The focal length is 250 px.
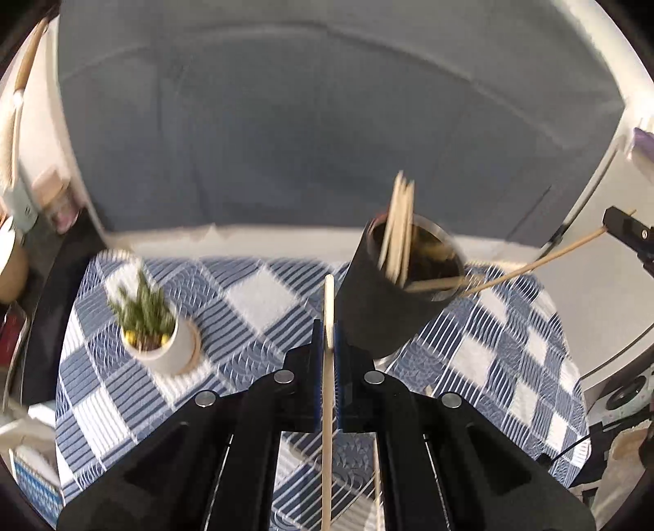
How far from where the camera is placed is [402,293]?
188 millimetres

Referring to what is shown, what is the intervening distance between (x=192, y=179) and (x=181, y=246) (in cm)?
14.2

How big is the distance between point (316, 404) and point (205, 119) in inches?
12.51

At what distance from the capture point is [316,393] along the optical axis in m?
0.074

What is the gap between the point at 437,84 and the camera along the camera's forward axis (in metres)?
0.240

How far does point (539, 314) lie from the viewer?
416 millimetres

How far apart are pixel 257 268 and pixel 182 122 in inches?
9.16

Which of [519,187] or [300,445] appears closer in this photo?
[300,445]

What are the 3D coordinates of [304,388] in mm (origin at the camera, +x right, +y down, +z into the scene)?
(-7, 41, 76)

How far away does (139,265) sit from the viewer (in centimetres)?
31.4

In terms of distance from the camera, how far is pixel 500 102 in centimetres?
25.1

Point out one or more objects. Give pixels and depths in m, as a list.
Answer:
- black cup [399, 295]: 0.191 m

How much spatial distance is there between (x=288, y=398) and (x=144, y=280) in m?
0.204

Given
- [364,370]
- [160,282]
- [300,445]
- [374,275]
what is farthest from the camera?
[160,282]

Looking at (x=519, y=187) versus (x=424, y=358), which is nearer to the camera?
(x=424, y=358)

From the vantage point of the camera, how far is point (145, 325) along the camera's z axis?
0.616 ft

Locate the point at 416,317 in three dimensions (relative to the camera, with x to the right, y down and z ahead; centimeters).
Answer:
(8.0, 4.5, 20.6)

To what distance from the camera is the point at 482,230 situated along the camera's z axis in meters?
0.497
